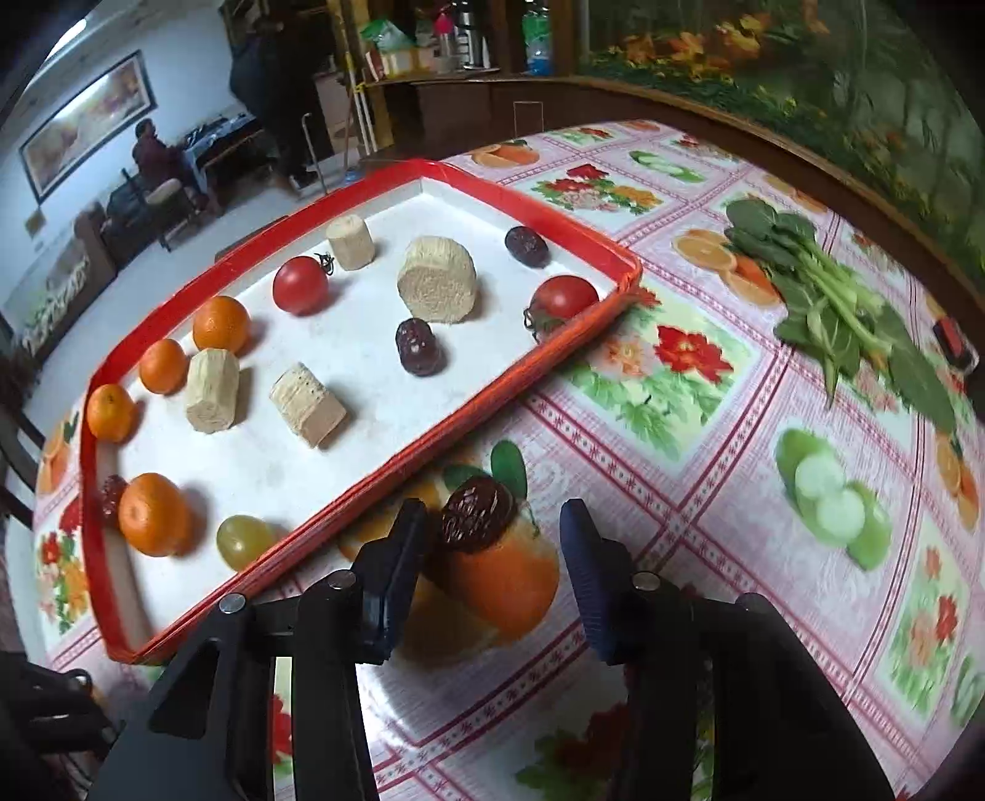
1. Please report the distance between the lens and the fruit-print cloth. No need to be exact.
Roughly 6 in.
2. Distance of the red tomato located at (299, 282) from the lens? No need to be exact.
Roughly 7 in.
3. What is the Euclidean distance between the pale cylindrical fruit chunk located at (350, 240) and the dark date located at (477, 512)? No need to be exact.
Roughly 7 in.
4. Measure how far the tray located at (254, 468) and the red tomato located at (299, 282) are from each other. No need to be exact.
Roughly 4 in.
